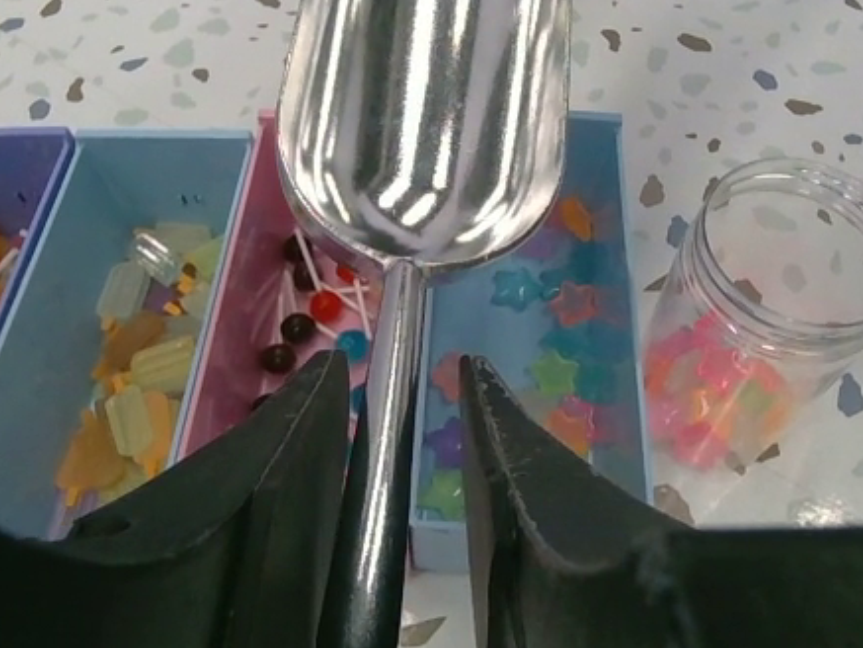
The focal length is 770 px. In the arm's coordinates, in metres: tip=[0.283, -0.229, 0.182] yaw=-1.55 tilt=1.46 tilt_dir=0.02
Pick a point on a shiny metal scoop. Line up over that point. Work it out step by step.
Shiny metal scoop: at (425, 87)
Spot straight below the gripper: (402, 370)
Error right in the image ≈ 0.004 m
Error up in the image ≈ 0.062 m
Image right, in the arm's axes = (cos(yaw), sin(yaw)) = (cos(-1.55), sin(-1.55)) = (0.021, -1.000)
Image up, in the arm's axes = (-sin(yaw), cos(yaw)) = (1.000, 0.021)
Move = error right × image right + error up × image up = 0.004 × (0.021, -1.000) + 0.062 × (1.000, 0.021) = (0.062, -0.003) m
Goal = tip + move = (0.283, -0.229) + (0.062, -0.003) = (0.345, -0.232) m
Distance to move = √(0.062² + (-0.003)²) = 0.062 m
Lined up already (within 0.02 m)? 0.062 ≥ 0.02, so no
